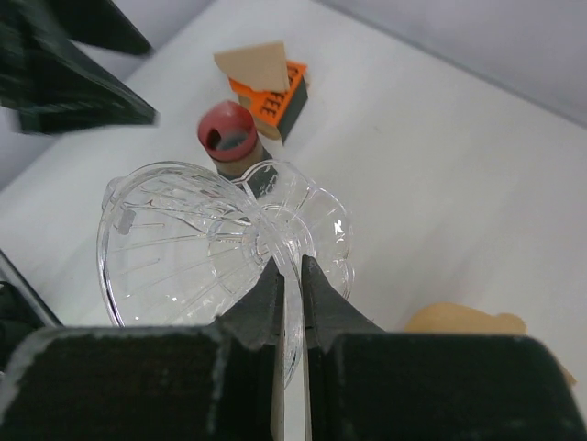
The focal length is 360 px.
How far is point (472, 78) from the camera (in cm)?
58.1
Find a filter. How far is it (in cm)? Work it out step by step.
Position in the image: (255, 62)
Edge pixels: (227, 75), (286, 66)
Apparent size = √((286 - 227)² + (75 - 66)²) = 60 px
Actual size ≈ 9.3 cm
Depth = focal length × actual size / apparent size = 360 × 9.3 / 60 = 55.8 cm
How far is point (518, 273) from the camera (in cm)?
45.9
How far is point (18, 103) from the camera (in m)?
0.206
